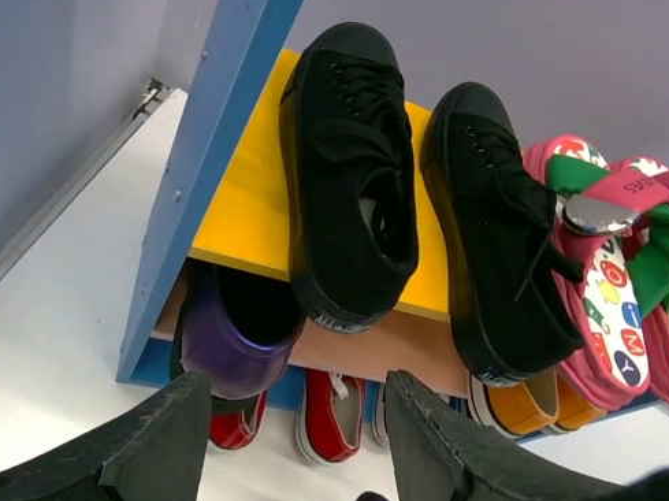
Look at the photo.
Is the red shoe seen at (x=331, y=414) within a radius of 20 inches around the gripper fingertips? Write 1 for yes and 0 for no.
1
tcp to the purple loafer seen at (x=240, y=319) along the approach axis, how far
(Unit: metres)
0.138 metres or so.
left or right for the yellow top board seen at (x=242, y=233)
Should be left.
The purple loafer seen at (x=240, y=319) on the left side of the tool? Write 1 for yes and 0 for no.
1
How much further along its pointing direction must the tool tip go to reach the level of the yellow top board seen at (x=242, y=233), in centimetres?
Roughly 16.6 centimetres ahead of the tips.
